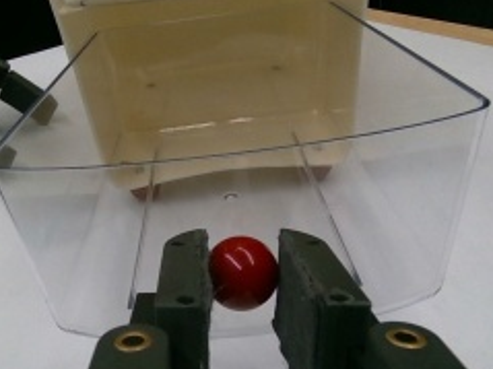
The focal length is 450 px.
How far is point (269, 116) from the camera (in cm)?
29.9
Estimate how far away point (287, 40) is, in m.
0.27
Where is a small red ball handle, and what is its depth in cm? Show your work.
Position in the image: (242, 270)
Edge pixels: (243, 236), (243, 310)
Size in the image = 310 − 236 = 74 px
Actual size ≈ 1.7 cm
Depth = focal length × actual size ÷ size in the image = 450 × 1.7 ÷ 74 = 10.3 cm
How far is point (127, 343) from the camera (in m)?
0.07
